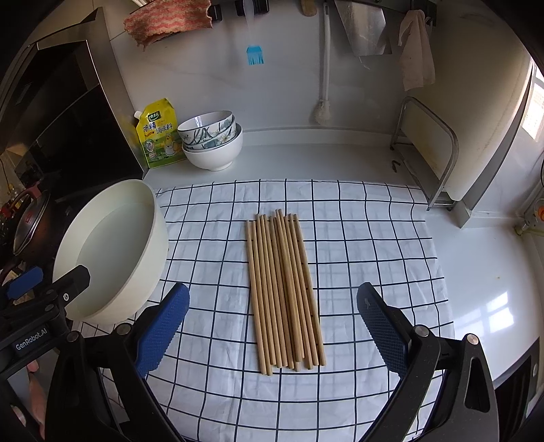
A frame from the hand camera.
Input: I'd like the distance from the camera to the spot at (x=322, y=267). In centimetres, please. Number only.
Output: 29.7
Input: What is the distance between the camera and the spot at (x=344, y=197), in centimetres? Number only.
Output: 34.7
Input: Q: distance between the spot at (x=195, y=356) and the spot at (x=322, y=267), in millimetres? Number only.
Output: 222
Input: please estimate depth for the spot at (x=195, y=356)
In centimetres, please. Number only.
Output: 23.2
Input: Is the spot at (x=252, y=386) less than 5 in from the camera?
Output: No.
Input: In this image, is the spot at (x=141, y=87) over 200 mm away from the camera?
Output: Yes.
